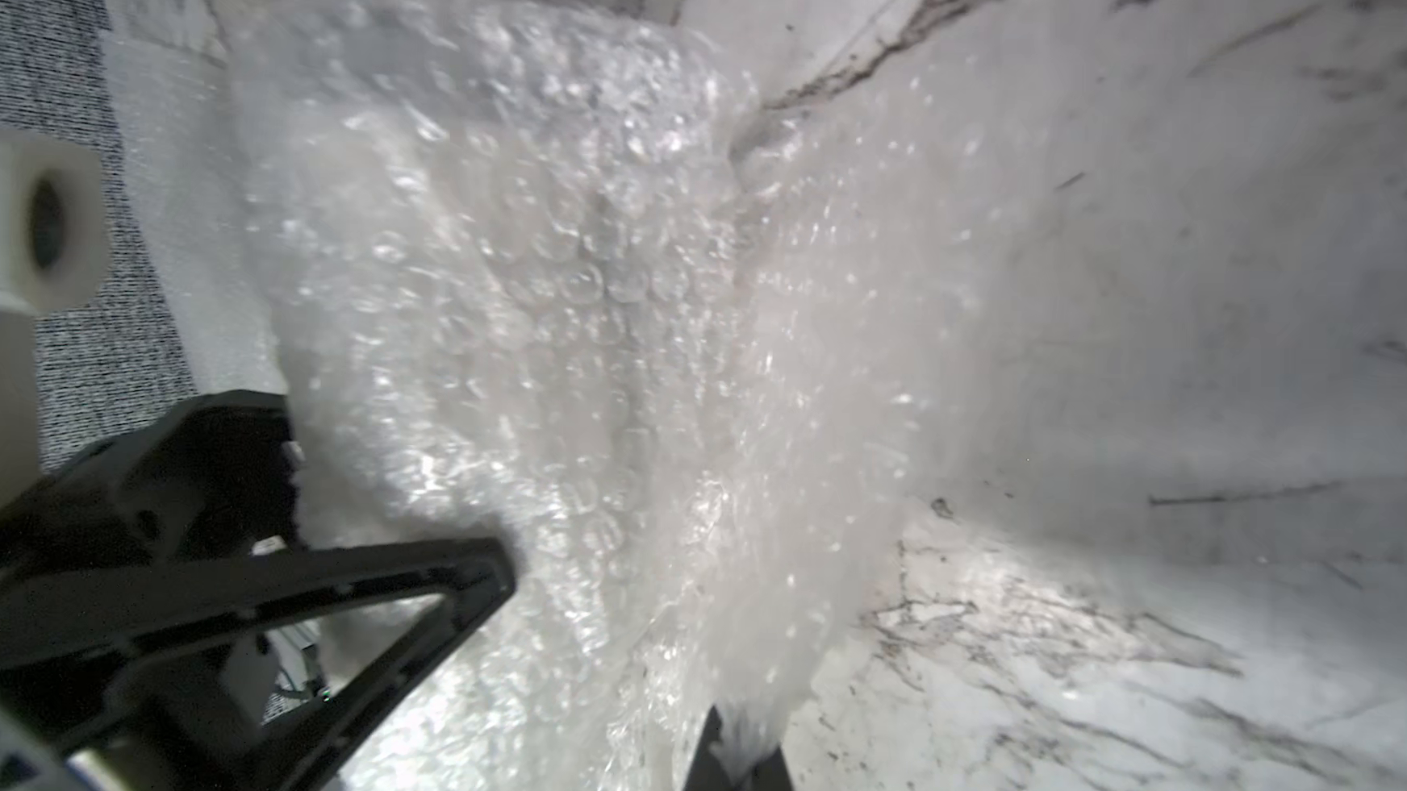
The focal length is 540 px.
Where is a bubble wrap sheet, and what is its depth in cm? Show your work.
Pixel: (600, 362)
Endpoints: (300, 484), (956, 385)
Span in pixels = sqrt((956 - 300)^2 + (484 - 385)^2) = 663 px
Actual span ≈ 14.9 cm
Depth = focal length * actual span / span in pixels = 540 * 14.9 / 663 = 12.1 cm
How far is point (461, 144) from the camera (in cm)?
10.4
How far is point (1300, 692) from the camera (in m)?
0.09
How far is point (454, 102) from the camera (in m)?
0.10
